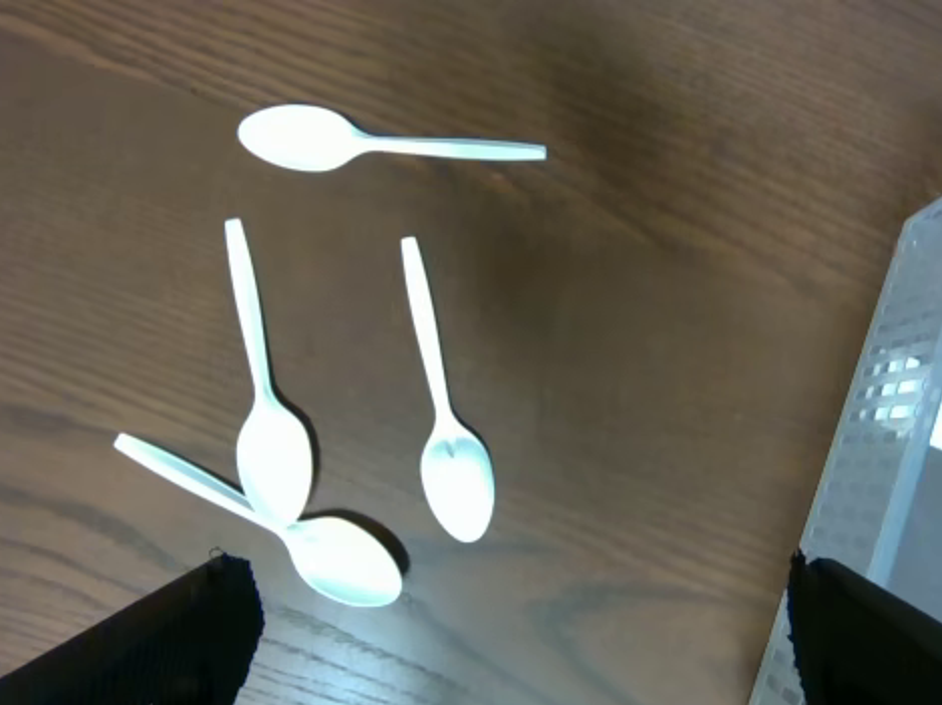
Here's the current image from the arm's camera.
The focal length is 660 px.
Operator: How far is the white spoon handle located at (x=238, y=248) from where the fingertips are (centimetres)?
Robot: 31.9 cm
Operator: side-to-side offset of the slim white plastic spoon located at (x=344, y=563) from fingertips
[centimetres]
Robot: 9.0 cm to the left
Operator: Along the direction of approach, how far does the slim white plastic spoon located at (x=344, y=563) lie ahead of the tips (centimetres)?
Robot: 18.6 cm
